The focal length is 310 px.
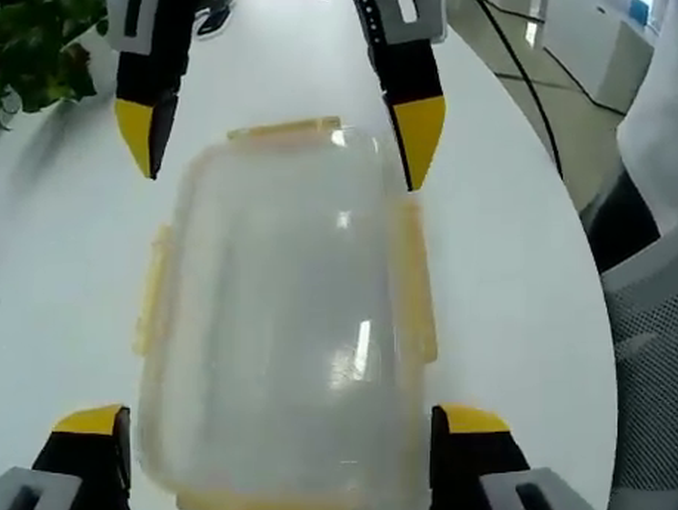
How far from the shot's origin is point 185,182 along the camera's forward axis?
0.815 ft

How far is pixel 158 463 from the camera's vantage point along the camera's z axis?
14.4 cm

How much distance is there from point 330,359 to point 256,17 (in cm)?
57.0

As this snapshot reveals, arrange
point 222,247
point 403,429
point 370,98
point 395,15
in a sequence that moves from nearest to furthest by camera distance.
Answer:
point 395,15 → point 403,429 → point 222,247 → point 370,98

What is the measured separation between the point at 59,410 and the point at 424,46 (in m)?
0.338

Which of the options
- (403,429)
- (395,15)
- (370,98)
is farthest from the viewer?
(370,98)

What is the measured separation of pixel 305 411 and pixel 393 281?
3.70 inches

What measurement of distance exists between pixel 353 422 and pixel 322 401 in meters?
0.021

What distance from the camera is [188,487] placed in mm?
138

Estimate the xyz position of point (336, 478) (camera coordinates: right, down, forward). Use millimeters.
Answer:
(3, 122, 141)

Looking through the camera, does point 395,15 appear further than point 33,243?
No

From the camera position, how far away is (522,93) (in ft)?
4.743

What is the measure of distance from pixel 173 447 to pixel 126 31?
8.88 inches

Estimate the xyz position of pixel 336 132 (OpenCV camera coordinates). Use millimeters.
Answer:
(0, -106, 257)

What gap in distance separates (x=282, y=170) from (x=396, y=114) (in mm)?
149

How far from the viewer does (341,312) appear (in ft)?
0.611

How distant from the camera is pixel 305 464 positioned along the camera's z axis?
146mm

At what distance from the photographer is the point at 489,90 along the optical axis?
27.7 centimetres

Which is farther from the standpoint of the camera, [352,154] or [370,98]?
[370,98]

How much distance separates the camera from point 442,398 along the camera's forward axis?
0.520ft

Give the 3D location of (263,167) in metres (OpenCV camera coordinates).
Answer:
(-0.060, -0.072, 0.245)

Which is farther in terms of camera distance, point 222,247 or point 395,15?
point 222,247

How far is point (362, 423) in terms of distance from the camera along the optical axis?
15.6 centimetres
